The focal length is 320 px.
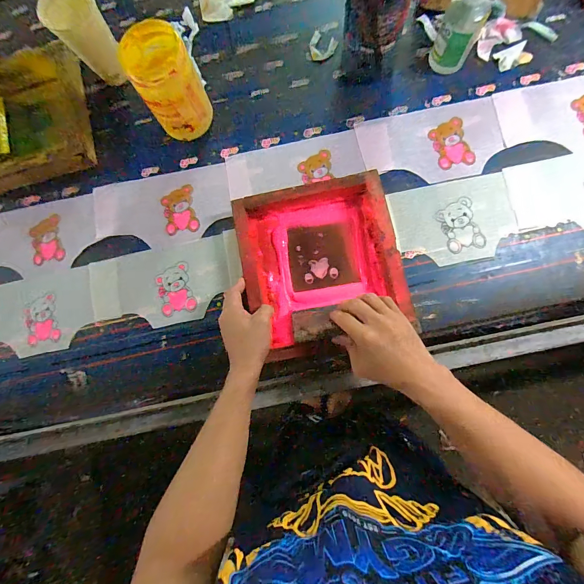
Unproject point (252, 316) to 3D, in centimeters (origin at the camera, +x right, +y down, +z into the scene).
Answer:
(-5.5, 3.4, 44.2)

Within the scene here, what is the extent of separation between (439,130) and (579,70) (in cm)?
24.6

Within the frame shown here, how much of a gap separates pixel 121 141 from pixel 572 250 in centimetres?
78.6

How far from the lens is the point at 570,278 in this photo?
0.491 metres

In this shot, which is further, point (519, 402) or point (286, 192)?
point (519, 402)

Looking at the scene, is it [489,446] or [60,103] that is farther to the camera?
[60,103]

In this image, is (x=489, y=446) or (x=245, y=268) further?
(x=245, y=268)

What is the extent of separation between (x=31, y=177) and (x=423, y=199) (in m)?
0.695

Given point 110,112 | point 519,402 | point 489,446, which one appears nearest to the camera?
point 489,446

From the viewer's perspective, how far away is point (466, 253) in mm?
510

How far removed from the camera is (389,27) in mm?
472

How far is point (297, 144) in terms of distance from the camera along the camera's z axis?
55.4 centimetres

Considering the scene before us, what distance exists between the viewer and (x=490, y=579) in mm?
230

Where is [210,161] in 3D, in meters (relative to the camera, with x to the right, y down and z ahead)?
(-0.147, -0.235, 0.571)

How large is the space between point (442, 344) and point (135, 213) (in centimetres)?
55.9

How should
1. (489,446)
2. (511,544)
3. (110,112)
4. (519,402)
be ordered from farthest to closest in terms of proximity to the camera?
1. (519,402)
2. (110,112)
3. (489,446)
4. (511,544)

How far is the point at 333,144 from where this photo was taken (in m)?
0.550

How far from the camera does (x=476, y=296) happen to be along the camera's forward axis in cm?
50.1

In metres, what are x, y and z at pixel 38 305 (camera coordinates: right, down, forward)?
(-0.443, 0.024, 0.553)

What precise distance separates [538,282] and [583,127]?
0.895 ft

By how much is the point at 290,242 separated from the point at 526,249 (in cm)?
37.6

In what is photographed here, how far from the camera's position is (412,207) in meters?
0.529

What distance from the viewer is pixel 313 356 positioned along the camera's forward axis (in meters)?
0.462
